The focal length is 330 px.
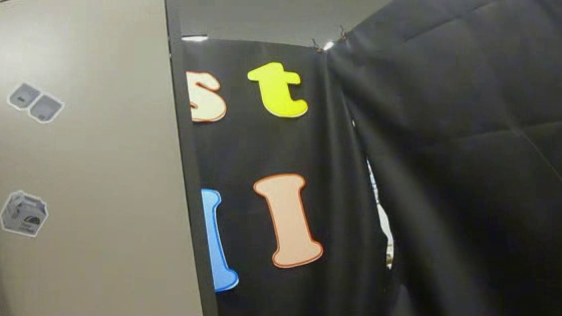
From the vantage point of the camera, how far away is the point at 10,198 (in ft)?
0.763

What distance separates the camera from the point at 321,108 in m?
1.231

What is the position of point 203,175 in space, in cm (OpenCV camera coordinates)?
(-22.4, 5.3, 90.7)

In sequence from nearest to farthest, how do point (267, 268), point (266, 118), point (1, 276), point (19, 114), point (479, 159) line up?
point (1, 276) < point (19, 114) < point (479, 159) < point (267, 268) < point (266, 118)

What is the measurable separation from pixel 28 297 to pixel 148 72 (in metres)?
0.309

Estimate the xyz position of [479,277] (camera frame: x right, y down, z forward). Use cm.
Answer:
(53.5, 29.3, 67.1)

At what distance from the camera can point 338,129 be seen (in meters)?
1.192

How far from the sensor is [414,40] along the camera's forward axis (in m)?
0.869

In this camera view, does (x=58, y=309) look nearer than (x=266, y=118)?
Yes

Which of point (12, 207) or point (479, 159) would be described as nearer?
point (12, 207)

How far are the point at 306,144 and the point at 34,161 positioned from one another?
0.935 metres

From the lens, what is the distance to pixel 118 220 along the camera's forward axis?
284 millimetres

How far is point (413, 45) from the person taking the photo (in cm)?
87.4

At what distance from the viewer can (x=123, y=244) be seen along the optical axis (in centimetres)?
28.0

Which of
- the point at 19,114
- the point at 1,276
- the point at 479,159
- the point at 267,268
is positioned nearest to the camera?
the point at 1,276

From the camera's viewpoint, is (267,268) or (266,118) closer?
(267,268)

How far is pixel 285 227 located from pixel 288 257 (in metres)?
0.106

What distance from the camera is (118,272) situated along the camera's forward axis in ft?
0.883

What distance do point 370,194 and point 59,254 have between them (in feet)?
3.363

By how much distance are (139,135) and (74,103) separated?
86 mm

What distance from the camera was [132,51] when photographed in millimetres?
340

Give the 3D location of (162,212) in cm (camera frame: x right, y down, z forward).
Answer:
(-12.2, 6.0, 30.7)

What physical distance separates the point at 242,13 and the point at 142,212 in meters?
1.476
